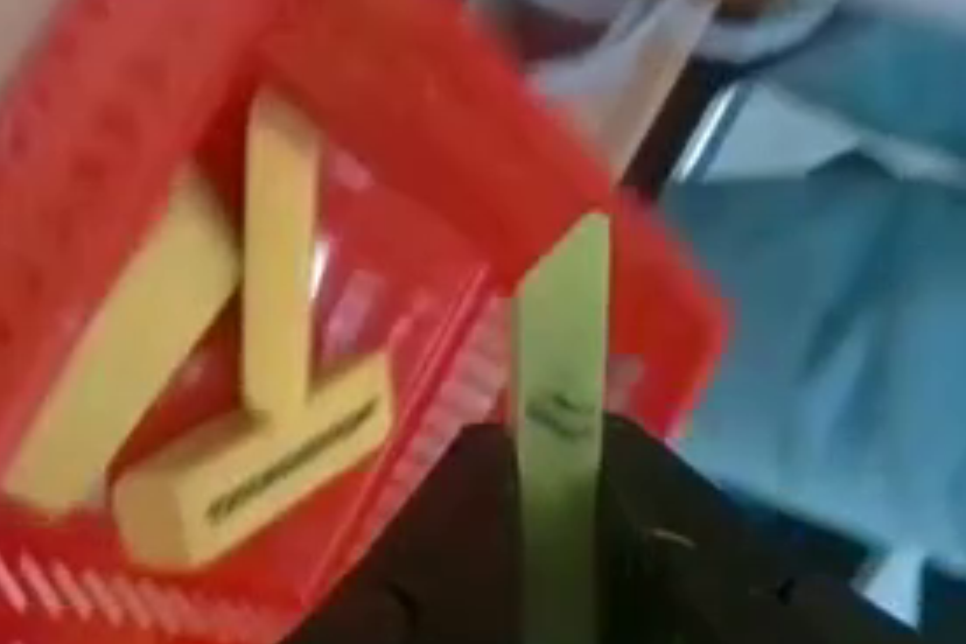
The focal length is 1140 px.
> Quick one: in the image, is the thin yellow block at (281, 138) down or up from the small yellow block at (225, 481)?
[a] up [b] down
a
> Horizontal centring check: should the thin yellow block at (281, 138) move left or right, with the camera held still?
[a] right [b] left
a
